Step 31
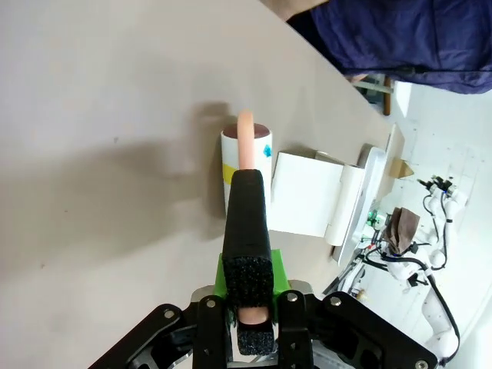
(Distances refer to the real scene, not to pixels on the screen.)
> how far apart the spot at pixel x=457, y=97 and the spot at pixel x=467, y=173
1.06m
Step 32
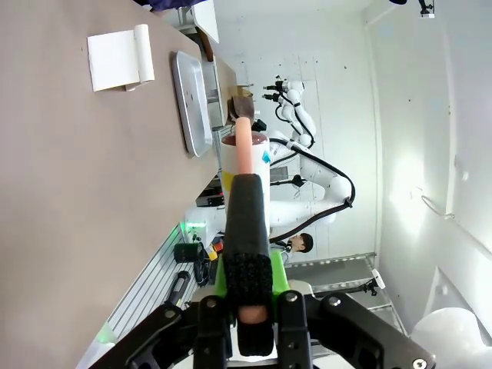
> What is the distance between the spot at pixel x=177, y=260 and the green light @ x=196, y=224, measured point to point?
0.17m
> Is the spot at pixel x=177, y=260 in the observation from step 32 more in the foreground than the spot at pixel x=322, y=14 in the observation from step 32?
Yes
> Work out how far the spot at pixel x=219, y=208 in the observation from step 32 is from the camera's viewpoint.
1.20m
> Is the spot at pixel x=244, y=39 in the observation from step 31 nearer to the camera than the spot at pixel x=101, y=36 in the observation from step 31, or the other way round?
The spot at pixel x=101, y=36 in the observation from step 31
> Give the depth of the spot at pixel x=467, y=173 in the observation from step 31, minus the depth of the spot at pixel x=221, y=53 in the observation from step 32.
-0.85m
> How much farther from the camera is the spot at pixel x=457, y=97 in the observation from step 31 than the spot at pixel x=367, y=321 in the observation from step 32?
2.82m
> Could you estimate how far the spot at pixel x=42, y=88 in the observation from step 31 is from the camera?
0.11m
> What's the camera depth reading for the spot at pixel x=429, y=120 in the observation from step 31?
3.23m
